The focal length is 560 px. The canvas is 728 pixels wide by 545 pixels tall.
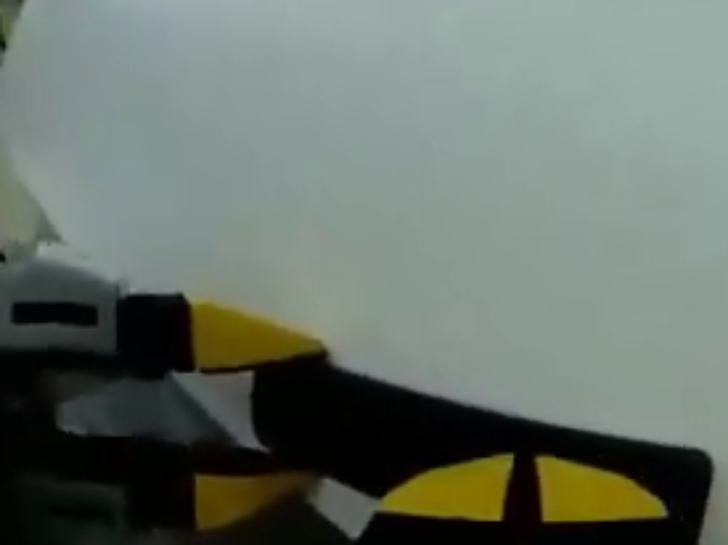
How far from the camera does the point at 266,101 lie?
22.5 centimetres

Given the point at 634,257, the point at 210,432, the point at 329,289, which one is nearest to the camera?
the point at 634,257

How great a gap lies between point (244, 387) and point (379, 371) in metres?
0.070

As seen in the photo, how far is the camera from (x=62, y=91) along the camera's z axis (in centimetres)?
40.6

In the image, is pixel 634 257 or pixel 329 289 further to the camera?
pixel 329 289

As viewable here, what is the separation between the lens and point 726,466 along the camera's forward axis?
113mm

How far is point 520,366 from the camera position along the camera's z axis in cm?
14.9

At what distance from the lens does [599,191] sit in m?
0.137

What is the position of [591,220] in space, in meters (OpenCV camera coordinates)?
(0.060, -0.013, 0.138)

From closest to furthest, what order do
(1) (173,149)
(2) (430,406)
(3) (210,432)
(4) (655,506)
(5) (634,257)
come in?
(4) (655,506) → (5) (634,257) → (2) (430,406) → (3) (210,432) → (1) (173,149)

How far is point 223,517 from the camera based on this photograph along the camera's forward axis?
0.169 metres

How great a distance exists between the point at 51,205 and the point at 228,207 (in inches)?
9.55

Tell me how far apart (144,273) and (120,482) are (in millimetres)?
139

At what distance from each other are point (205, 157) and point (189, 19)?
93mm

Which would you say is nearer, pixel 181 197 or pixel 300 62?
pixel 300 62

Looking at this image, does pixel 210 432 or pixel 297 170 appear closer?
pixel 297 170

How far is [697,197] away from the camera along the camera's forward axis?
121 millimetres

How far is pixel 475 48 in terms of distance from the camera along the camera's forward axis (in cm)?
16.4

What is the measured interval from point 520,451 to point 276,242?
118mm

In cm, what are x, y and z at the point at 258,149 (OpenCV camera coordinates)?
(-4.5, -4.9, 22.5)

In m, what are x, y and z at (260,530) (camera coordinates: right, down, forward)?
(-0.047, 0.104, 0.209)

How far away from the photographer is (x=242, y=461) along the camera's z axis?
0.601 ft

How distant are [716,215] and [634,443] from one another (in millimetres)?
61
